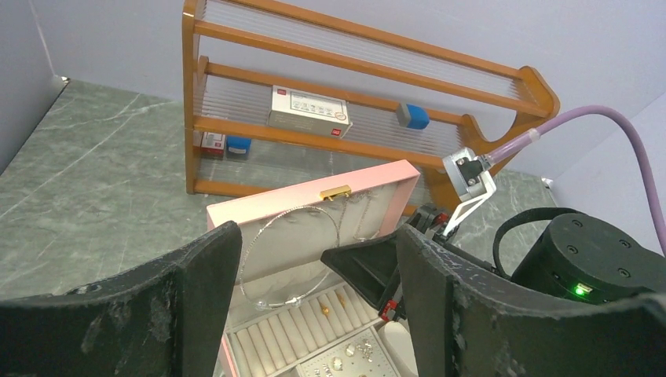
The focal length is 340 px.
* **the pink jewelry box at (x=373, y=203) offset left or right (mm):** 54 to the right
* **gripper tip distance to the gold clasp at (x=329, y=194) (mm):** 167
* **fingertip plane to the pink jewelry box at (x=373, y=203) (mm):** 167
